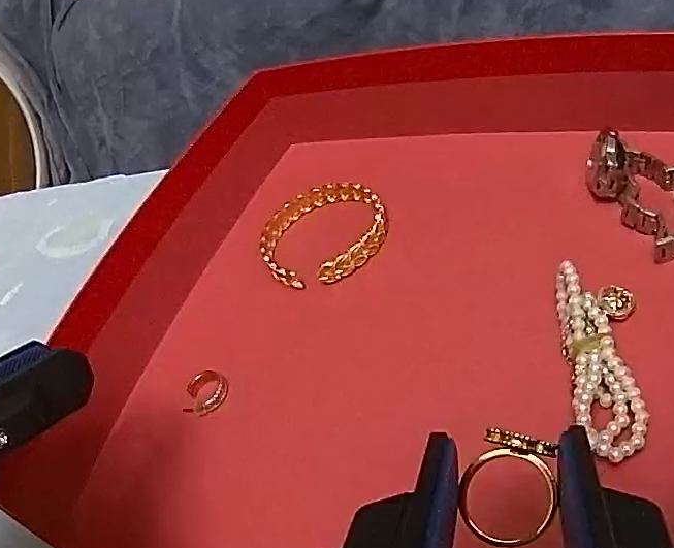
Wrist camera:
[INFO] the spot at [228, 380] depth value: 24.9 cm
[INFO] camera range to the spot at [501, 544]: 15.9 cm
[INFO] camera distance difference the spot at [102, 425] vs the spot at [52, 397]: 8.4 cm
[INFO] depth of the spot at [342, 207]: 29.4 cm
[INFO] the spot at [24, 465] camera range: 22.0 cm
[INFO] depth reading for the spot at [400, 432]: 20.1 cm
